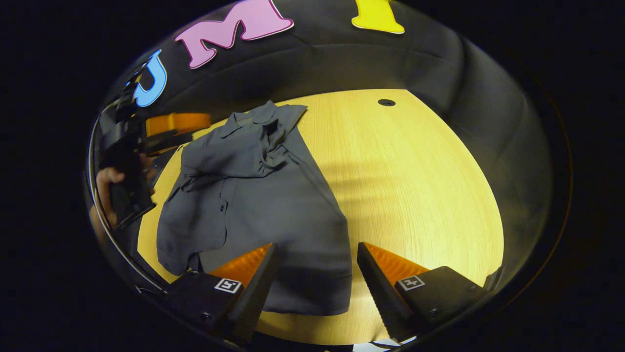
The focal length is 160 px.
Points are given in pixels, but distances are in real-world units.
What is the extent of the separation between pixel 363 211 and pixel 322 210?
0.200ft

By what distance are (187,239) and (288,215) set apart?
25.3cm

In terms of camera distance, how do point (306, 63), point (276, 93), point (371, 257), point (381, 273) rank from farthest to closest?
1. point (276, 93)
2. point (306, 63)
3. point (371, 257)
4. point (381, 273)

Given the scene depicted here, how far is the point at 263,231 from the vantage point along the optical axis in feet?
0.75

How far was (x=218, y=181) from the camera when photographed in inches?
12.71

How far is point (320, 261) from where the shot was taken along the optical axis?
185mm

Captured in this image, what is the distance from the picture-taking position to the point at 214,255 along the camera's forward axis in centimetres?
21.0

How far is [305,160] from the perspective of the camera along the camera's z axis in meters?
0.29

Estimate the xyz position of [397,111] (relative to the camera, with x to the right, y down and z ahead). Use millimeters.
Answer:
(236, -220, 356)

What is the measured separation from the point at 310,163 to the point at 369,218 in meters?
0.15

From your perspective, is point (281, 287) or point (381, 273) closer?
point (381, 273)

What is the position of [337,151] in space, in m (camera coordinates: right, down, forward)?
(0.049, -0.065, 0.310)

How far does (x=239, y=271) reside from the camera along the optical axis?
0.09 metres

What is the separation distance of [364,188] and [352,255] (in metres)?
0.12

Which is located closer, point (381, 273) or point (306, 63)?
point (381, 273)

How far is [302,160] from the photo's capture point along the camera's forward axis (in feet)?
0.96

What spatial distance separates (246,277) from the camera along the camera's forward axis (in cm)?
7.9

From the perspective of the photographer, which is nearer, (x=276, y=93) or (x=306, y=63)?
(x=306, y=63)

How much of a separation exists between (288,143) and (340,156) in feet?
0.38

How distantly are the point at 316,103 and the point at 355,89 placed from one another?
0.17 metres

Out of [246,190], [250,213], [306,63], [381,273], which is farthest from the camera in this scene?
[306,63]

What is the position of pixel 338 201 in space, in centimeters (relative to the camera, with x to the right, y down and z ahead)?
(4.0, 3.8, 24.2)

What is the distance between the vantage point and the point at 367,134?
32.2 cm
